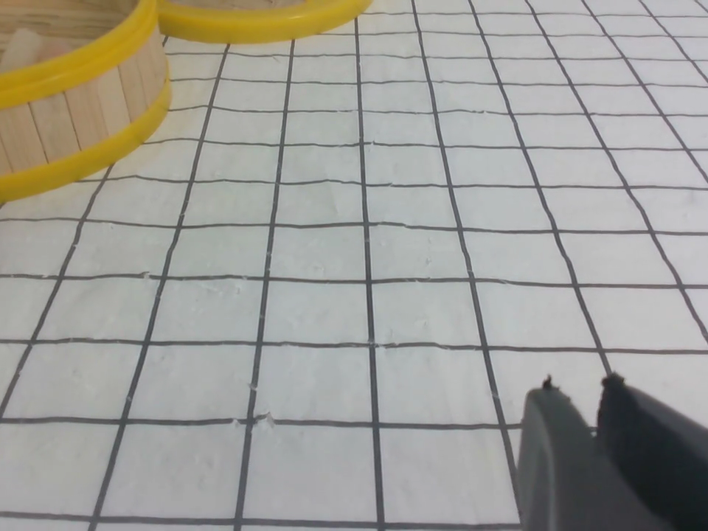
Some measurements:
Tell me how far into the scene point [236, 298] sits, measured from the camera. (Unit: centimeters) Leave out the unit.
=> 31.3
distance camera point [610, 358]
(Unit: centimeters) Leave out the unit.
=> 29.4
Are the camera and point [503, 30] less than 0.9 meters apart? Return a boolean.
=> True
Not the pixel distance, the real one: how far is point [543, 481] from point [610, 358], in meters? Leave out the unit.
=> 0.223
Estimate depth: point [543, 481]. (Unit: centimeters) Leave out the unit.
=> 8.9
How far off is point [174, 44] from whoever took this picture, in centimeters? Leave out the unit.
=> 51.5
